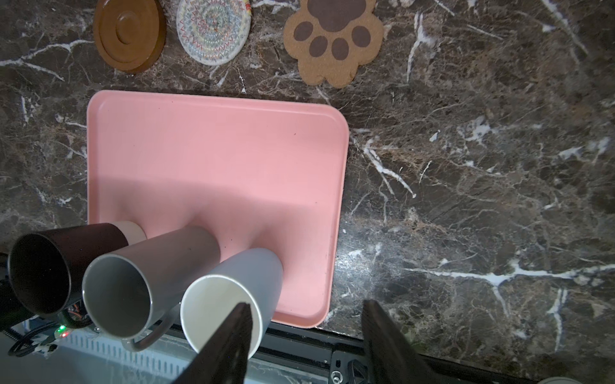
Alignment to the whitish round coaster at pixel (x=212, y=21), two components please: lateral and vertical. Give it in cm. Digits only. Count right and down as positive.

[-12.5, -14.6]

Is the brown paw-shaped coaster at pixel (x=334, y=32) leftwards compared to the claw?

no

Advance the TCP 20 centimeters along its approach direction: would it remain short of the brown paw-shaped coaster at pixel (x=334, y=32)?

yes

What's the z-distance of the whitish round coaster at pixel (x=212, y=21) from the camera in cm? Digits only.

27.9

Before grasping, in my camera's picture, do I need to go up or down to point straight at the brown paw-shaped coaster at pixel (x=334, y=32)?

up

